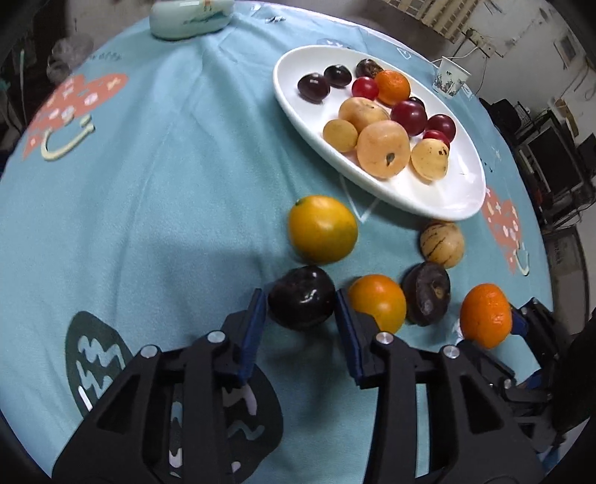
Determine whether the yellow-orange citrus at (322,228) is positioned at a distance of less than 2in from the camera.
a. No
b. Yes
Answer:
a
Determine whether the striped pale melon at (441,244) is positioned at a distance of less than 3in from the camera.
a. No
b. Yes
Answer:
a
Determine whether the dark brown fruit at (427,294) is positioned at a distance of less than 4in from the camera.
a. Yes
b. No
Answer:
b
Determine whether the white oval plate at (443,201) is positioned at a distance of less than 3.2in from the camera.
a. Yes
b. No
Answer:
b
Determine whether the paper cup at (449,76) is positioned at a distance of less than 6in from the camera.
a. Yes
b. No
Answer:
b
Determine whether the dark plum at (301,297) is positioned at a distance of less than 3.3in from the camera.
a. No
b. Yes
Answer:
a
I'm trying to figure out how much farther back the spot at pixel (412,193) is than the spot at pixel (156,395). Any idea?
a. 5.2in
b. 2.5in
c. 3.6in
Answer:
a
